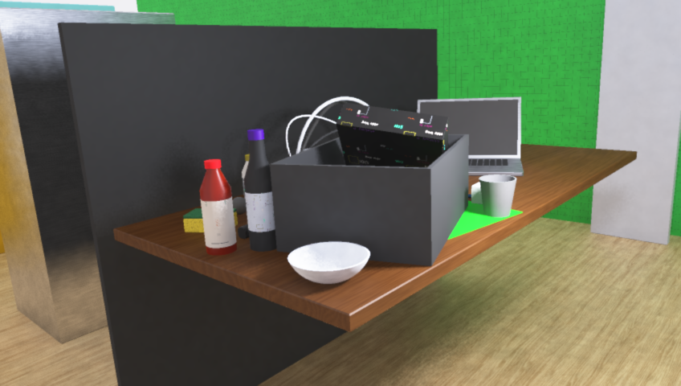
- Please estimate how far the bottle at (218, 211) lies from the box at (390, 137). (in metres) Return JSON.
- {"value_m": 0.37}
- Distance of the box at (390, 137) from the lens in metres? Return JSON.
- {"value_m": 1.09}
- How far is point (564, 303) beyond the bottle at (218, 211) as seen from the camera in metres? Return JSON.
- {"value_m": 1.19}
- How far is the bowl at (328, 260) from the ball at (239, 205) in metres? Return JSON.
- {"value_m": 0.41}
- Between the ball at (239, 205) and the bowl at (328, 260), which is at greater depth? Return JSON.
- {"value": "ball"}
